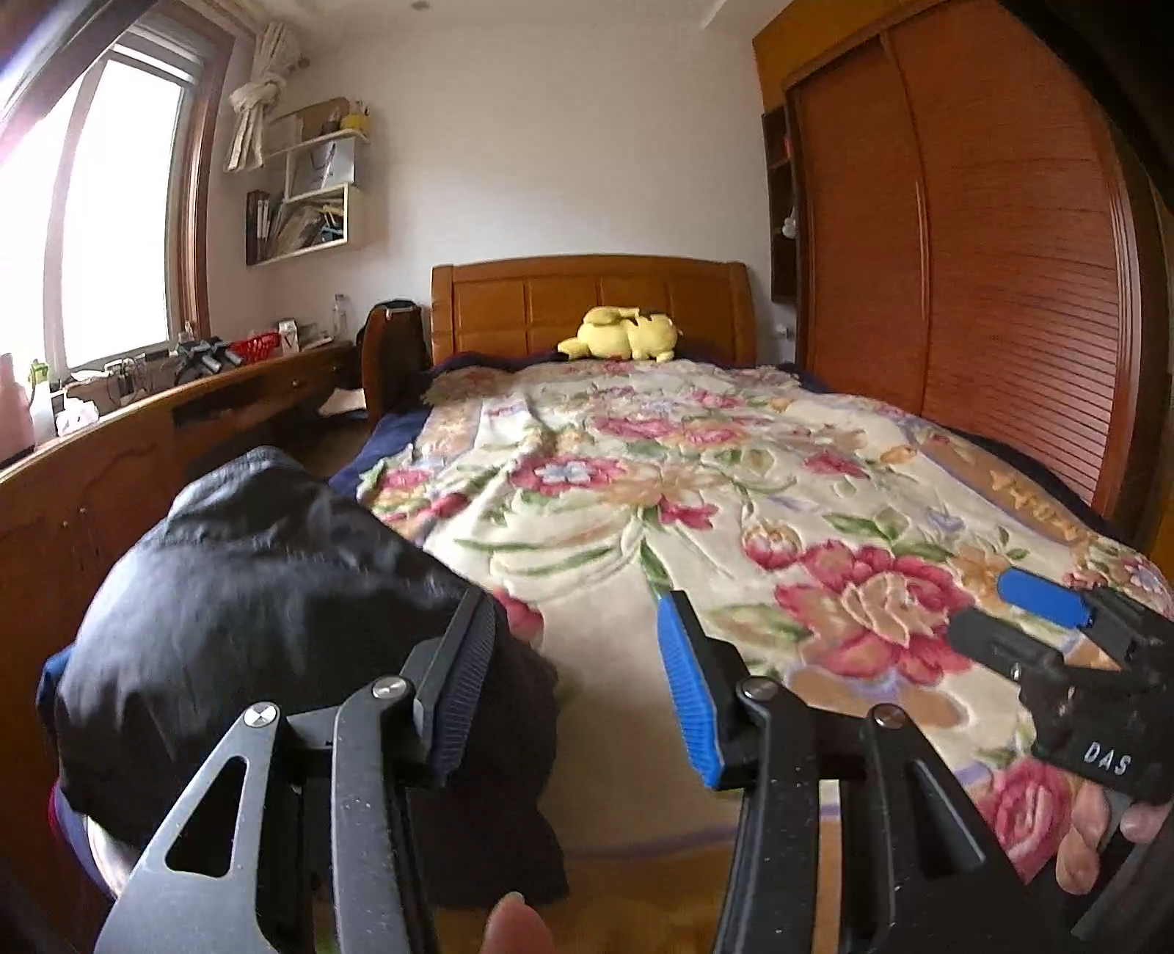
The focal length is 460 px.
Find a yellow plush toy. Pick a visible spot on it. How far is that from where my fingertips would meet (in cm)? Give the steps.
Where the fingertips would meet: pixel (574, 611), depth ≈ 13.1 cm
Yellow plush toy: pixel (609, 332), depth ≈ 162.4 cm
Ahead = object depth − fingertip depth = 162.4 − 13.1 = 149.3 cm
Right of the fingertips ≈ 12.9 cm
Down from the fingertips ≈ -63.3 cm
Distance = √(ahead² + right² + down²) = √(149.3² + 12.9² + (-63.3)²) = 162.7 cm
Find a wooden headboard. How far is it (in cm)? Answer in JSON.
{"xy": [515, 306], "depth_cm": 177.0}
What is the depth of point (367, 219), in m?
1.589
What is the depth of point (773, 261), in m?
1.825
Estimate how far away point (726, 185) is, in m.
1.698
